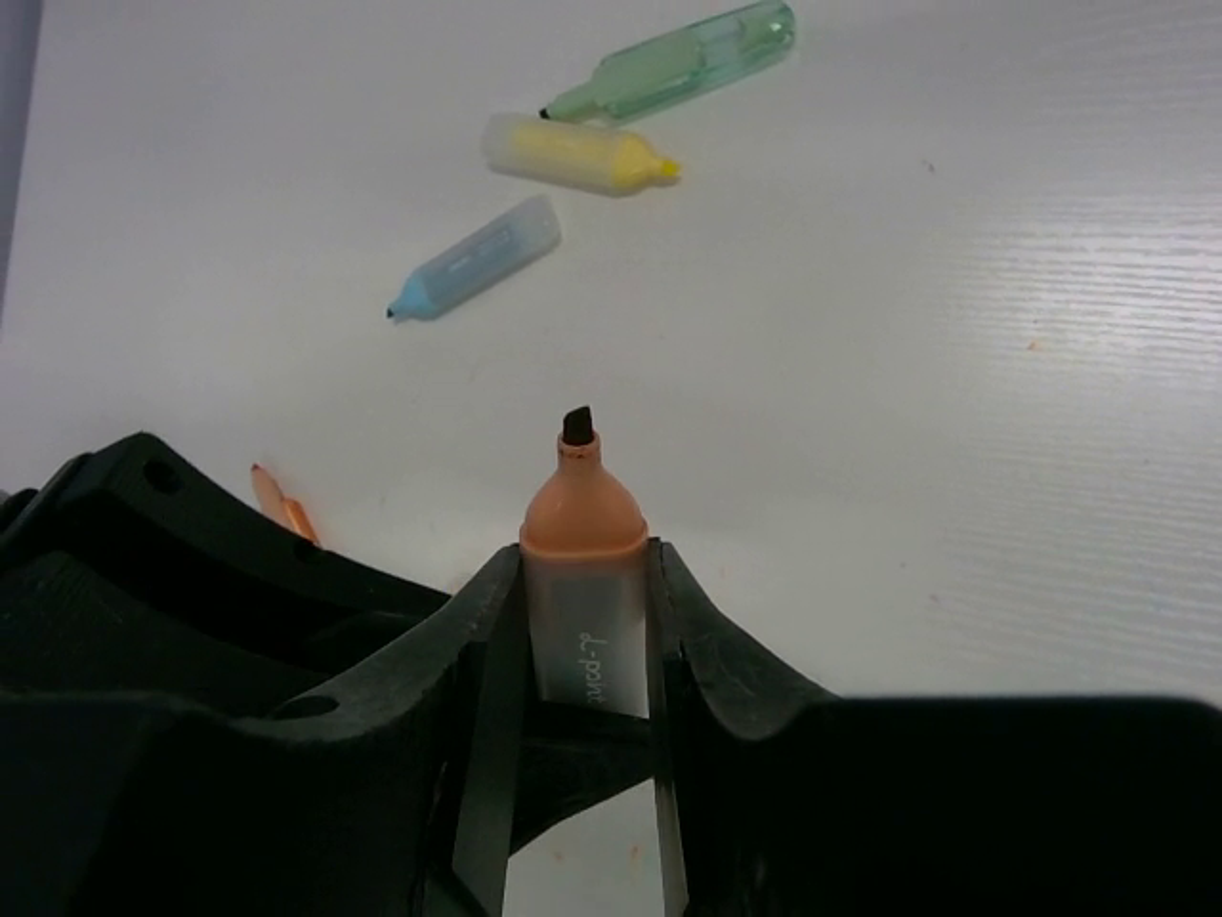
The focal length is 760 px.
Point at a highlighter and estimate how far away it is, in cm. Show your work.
Pixel: (583, 535)
Endpoints: (524, 561), (644, 561)
Size in the image = 644 - 524 = 120 px
True size ≈ 2.2 cm
Distance from the camera = focal length · true size / size in the image = 760 · 2.2 / 120 = 13.9 cm
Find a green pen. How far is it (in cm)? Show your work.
Pixel: (715, 52)
Endpoints: (657, 37), (680, 99)
Size in the image = √((680 - 657)² + (99 - 37)²) = 66 px
True size ≈ 2.8 cm
Distance from the camera = focal length · true size / size in the image = 760 · 2.8 / 66 = 32.2 cm
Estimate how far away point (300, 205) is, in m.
0.428
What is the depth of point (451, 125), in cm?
37.8
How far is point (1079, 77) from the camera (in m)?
0.248
